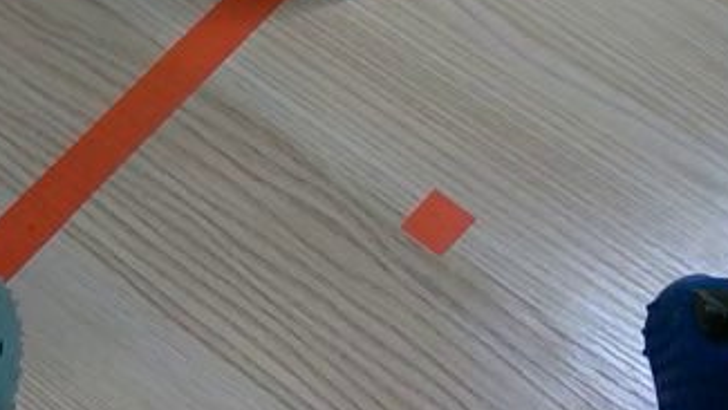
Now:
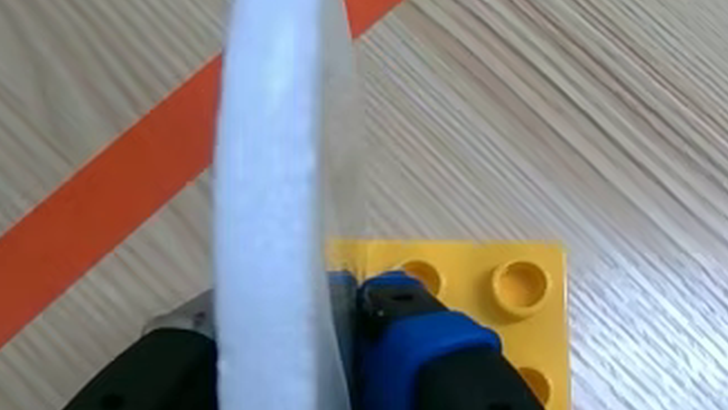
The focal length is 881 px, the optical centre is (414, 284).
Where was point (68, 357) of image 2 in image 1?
[306, 18]
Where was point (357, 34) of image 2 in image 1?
out of view
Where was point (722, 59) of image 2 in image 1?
out of view
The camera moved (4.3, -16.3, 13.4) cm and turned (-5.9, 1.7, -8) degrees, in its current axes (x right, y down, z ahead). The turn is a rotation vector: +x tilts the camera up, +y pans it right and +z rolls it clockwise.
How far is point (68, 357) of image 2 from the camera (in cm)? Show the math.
Same point in image 1: (306, 18)
Lens distortion: small
With the camera's turn undone = (306, 18) rotated by (5.9, -1.7, 8) degrees = (321, -101)
Shift in y = -101 - 357 = -458 px
Pixels from centre = -101 - 284 = -385 px
Depth = (focal length * move down - pixels from centre * move ahead) / shift = (881 * (-16.3) - (-385) * 13.4) / (-458) = (-14360.3 - (-5159)) / (-458) = -9201.3 / (-458) = 20.1 cm
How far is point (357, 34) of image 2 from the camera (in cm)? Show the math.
Same point in image 1: out of view, so can't triangulate
Estimated depth ~ 22.4 cm
